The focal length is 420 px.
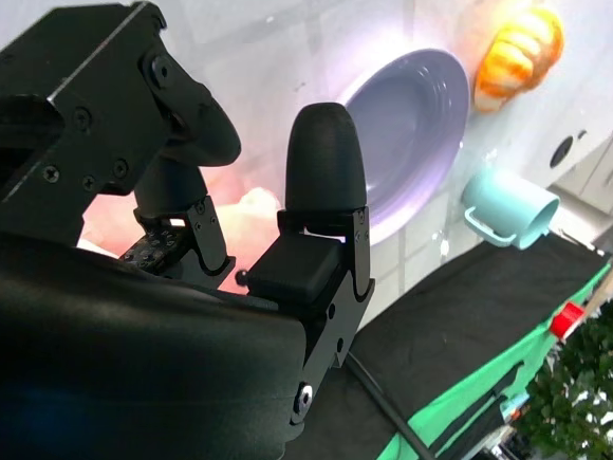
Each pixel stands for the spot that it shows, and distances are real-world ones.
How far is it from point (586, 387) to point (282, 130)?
11.956 ft

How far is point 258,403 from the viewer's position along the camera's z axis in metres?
0.079

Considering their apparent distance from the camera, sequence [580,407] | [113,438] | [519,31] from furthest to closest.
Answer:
[580,407], [519,31], [113,438]

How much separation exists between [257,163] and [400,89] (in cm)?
14.5

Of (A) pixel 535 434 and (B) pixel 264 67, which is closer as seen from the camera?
(B) pixel 264 67

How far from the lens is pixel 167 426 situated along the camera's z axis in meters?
0.063

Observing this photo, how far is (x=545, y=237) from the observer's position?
1067 mm

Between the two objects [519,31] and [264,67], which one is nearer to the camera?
[264,67]

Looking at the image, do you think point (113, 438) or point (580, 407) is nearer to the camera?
point (113, 438)

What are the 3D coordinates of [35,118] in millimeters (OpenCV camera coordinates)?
(-45, -18, 69)

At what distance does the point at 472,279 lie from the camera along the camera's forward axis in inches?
38.81

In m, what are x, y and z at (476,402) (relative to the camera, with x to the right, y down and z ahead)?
(0.405, 0.412, 0.979)

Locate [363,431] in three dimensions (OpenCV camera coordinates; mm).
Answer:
(106, 379, 775)

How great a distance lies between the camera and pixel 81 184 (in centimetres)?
7.1

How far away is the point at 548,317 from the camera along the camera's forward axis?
0.929 m

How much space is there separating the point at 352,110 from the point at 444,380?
672mm

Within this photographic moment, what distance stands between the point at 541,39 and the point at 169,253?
39.9 cm

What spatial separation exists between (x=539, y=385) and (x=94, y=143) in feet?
12.205

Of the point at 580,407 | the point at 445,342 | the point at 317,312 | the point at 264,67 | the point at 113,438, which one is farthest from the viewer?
the point at 580,407

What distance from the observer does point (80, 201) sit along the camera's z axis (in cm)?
7.1

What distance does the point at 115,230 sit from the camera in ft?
0.871

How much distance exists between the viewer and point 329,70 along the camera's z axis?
1.011 feet

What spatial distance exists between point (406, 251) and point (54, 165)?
554 millimetres
